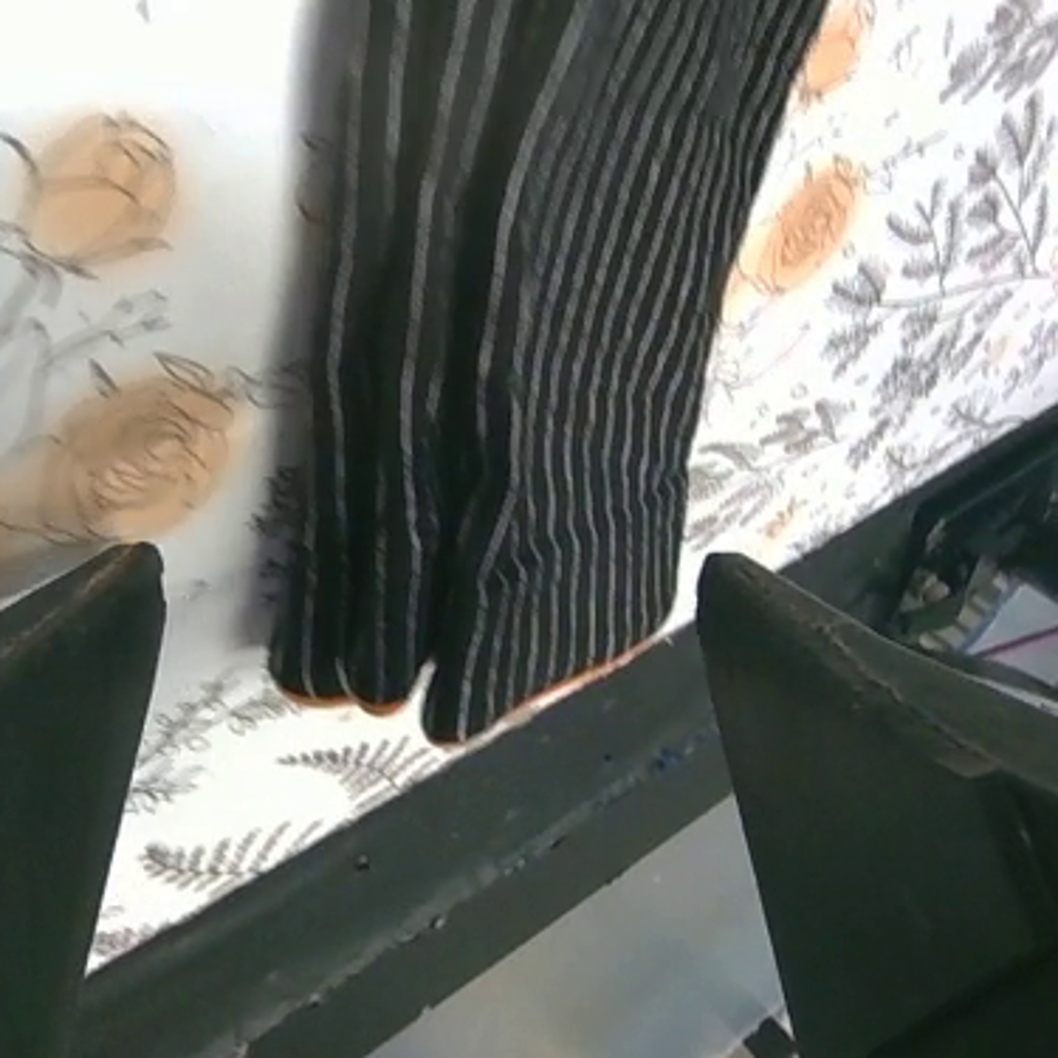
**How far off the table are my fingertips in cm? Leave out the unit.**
3.3

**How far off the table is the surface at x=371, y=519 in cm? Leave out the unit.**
2.0

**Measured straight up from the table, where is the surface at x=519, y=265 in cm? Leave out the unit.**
2.2

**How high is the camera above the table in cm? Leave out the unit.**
11.7

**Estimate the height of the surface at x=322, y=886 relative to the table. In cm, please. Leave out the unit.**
0.0

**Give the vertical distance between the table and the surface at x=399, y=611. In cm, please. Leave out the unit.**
2.7

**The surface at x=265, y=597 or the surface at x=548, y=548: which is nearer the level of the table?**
surface at x=265, y=597

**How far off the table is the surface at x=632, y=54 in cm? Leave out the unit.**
1.6

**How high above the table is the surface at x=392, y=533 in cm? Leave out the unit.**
2.3

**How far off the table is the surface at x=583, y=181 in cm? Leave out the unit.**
1.7

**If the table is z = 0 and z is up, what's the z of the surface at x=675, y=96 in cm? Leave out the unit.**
1.5

